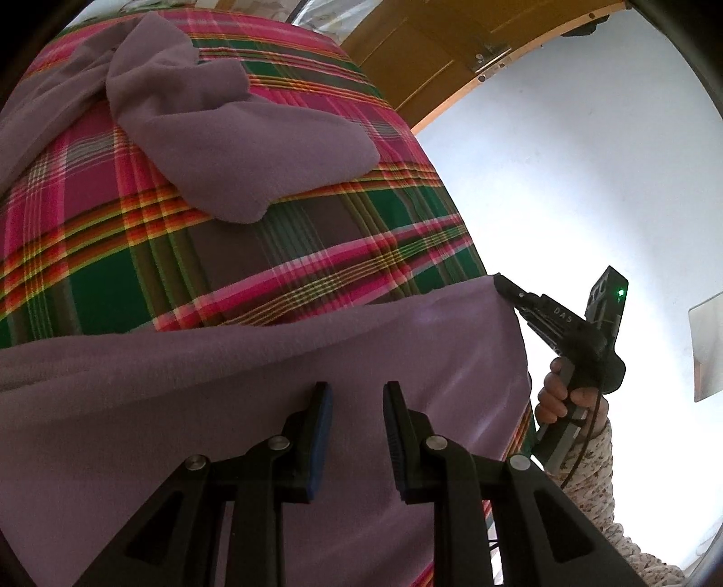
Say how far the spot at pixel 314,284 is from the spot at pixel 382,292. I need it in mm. 47 mm.
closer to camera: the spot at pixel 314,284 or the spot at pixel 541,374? The spot at pixel 314,284.
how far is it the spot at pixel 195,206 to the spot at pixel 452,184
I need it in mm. 1269 mm.
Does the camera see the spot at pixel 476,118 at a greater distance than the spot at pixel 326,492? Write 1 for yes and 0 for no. 1
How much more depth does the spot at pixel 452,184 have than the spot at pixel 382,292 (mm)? 954 mm.
